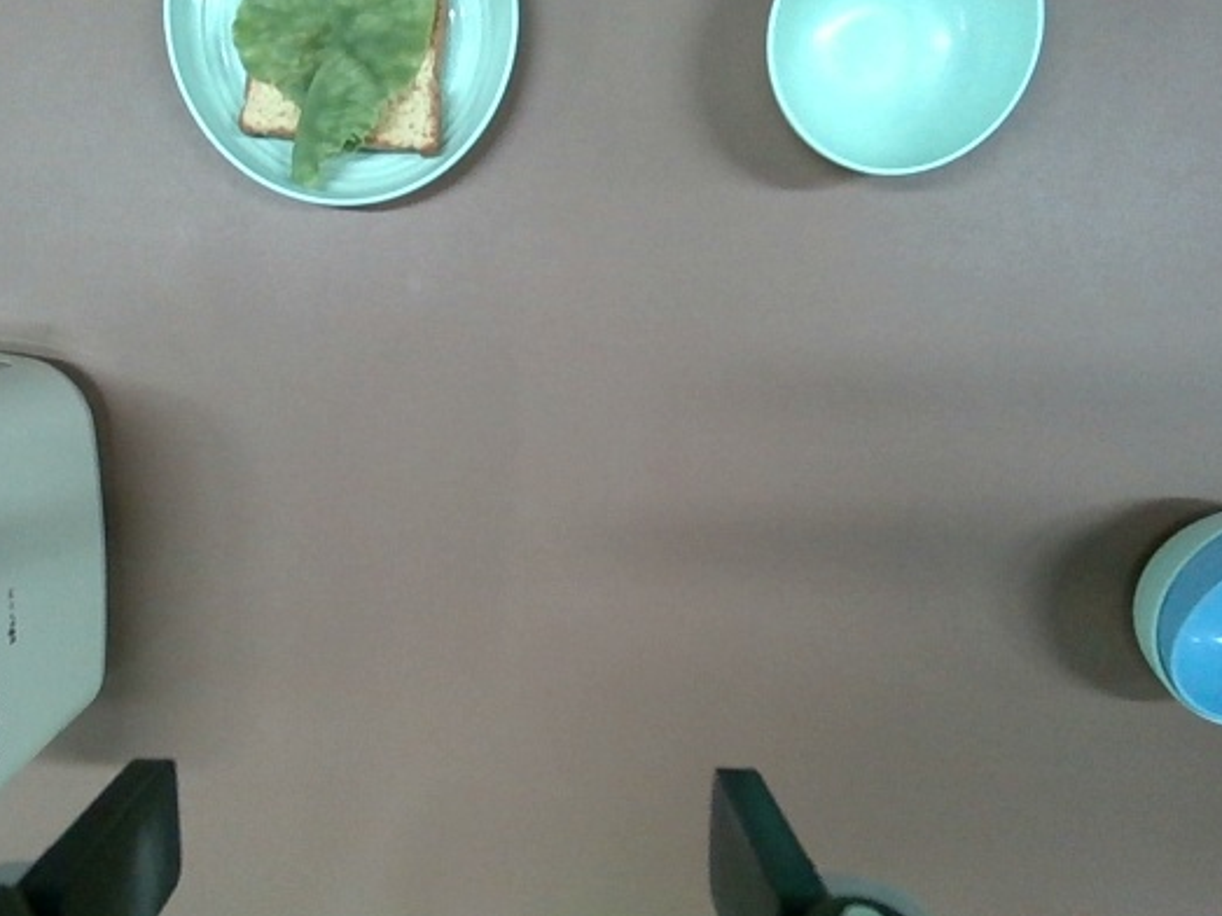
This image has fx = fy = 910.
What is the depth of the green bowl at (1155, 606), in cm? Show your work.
Real size ≈ 10.5 cm
Opposite edges: (1188, 526), (1188, 709)
Size in the image = 709 − 526 = 183 px
Distance from the camera = focal length × real size ÷ size in the image = 910 × 10.5 ÷ 183 = 52.2 cm
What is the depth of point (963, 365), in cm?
54.1
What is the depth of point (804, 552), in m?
0.574
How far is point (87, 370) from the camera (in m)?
0.582
